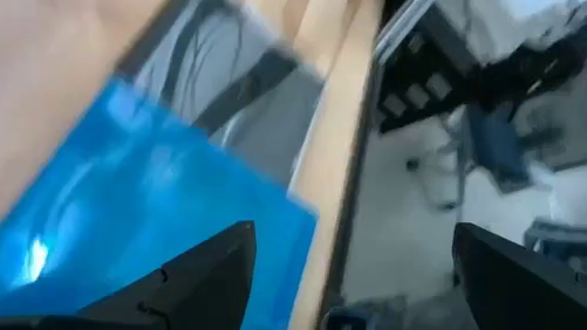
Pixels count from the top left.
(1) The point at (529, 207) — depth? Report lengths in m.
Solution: 2.618 metres.
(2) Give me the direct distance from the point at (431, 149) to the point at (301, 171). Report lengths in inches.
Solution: 79.7 inches.
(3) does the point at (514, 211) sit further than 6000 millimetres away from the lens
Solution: No.
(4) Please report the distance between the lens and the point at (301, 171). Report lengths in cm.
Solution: 31.6 centimetres.
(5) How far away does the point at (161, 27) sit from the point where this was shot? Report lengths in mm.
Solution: 264 millimetres.
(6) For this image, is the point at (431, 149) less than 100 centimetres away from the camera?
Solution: No.
